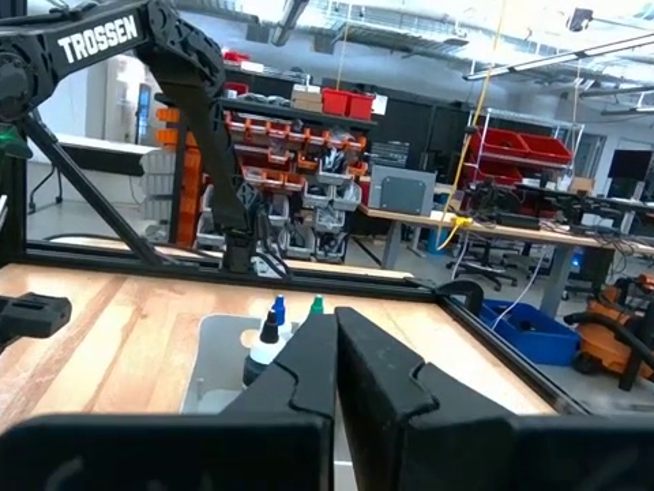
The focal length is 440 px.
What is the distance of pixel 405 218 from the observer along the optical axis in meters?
2.31

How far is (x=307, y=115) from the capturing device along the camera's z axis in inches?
88.13

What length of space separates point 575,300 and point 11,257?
3.76 metres

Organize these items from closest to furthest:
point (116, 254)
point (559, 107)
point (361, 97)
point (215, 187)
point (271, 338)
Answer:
point (271, 338) → point (215, 187) → point (116, 254) → point (361, 97) → point (559, 107)

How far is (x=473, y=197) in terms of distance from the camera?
9.384 feet

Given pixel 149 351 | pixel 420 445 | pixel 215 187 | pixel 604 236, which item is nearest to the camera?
pixel 420 445

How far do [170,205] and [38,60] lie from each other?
2.42 meters

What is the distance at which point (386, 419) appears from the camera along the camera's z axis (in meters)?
0.07

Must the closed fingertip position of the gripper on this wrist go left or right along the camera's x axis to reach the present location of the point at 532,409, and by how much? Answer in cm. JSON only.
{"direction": "right", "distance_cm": 22.6}

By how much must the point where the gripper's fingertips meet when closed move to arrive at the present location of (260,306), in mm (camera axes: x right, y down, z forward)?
(-103, 73, 554)

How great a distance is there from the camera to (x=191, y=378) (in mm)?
370

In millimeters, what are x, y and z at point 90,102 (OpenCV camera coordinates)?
(-2452, -1478, 4367)

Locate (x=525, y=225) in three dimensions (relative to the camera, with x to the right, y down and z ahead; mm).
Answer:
(1151, -115, 2666)

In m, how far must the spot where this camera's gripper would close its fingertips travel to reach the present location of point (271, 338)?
0.26

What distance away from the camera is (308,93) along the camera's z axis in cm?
228.2

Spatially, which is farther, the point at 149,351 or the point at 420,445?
the point at 149,351

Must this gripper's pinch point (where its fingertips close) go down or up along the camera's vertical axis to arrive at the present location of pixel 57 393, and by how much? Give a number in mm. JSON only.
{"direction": "down", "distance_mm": 115}

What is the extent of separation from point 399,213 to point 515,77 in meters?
3.81

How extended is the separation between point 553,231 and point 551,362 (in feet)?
2.49

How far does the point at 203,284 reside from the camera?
0.71m

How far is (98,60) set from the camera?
372mm

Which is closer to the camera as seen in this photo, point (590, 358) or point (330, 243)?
point (330, 243)

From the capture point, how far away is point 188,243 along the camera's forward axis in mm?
2579

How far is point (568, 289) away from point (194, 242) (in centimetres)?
296.5

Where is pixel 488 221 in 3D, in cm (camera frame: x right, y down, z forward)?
(91.8, -13.6, 260.3)

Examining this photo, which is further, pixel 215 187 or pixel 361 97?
pixel 361 97

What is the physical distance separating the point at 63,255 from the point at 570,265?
118.45 inches
